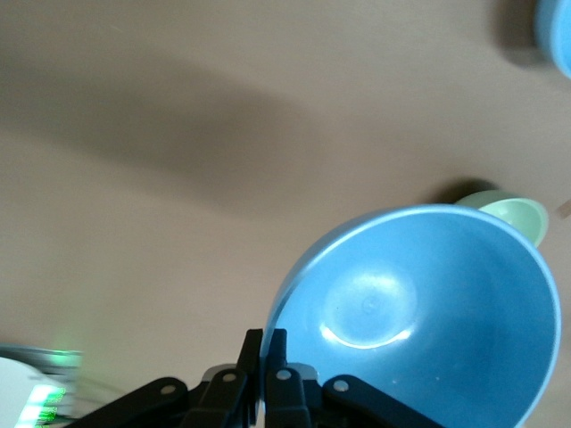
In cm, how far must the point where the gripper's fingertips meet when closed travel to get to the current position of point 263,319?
37.8

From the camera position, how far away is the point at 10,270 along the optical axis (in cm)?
41.1

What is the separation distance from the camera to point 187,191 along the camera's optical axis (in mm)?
381

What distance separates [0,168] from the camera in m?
0.34

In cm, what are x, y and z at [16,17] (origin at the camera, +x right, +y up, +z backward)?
(-21.2, 15.7, -26.9)

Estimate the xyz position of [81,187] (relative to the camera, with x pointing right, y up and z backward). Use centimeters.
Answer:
(-21.7, 3.2, -36.0)

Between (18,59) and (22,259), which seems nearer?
(18,59)

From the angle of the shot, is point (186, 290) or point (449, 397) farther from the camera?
point (186, 290)

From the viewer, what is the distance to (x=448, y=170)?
1.355 ft

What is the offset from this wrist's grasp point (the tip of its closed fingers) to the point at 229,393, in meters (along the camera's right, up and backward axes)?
(-0.008, 0.008, 0.058)

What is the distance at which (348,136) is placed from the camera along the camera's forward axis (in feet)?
1.21

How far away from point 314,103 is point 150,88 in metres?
0.15

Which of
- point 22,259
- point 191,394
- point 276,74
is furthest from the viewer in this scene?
point 22,259

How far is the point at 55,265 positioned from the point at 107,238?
0.257ft

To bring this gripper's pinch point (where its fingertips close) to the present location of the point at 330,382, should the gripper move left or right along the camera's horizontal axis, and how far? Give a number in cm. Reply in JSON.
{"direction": "right", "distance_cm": 2.4}

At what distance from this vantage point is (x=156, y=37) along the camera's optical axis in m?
0.29

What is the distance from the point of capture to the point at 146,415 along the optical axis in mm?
98

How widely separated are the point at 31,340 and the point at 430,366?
54.3 centimetres

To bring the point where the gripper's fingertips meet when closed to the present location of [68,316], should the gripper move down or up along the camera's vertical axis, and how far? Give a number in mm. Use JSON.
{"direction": "down", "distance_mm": 73}

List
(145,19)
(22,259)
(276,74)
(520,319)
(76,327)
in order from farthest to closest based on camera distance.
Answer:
(76,327) → (22,259) → (276,74) → (145,19) → (520,319)

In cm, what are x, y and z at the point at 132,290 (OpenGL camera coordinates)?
(-20.7, -9.6, -45.6)

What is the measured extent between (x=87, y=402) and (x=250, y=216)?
18.86 inches

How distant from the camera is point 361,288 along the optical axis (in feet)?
0.59

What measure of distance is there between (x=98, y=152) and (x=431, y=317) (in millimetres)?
329

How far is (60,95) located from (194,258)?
0.22m

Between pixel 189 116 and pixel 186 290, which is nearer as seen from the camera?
pixel 189 116

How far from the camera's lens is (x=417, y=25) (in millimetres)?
313
